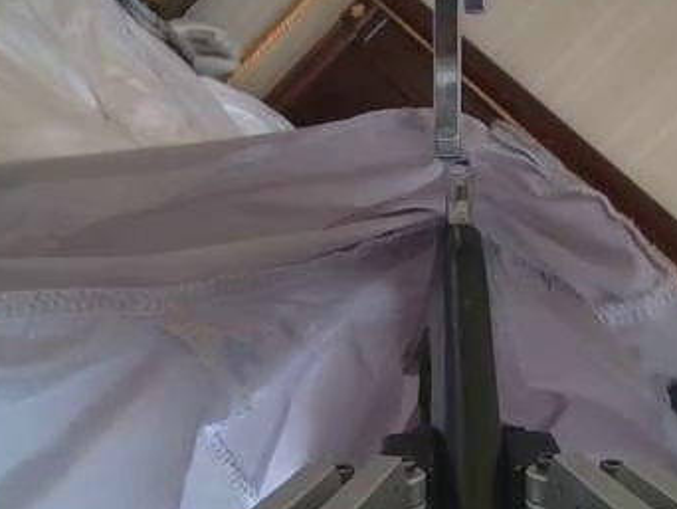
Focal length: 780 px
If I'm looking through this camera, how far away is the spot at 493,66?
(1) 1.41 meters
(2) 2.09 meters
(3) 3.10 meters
(2)
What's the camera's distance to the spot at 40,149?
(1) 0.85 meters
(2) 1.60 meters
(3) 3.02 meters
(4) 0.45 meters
(1)
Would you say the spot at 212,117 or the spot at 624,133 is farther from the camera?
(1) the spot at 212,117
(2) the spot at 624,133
(2)
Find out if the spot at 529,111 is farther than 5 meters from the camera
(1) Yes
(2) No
(2)
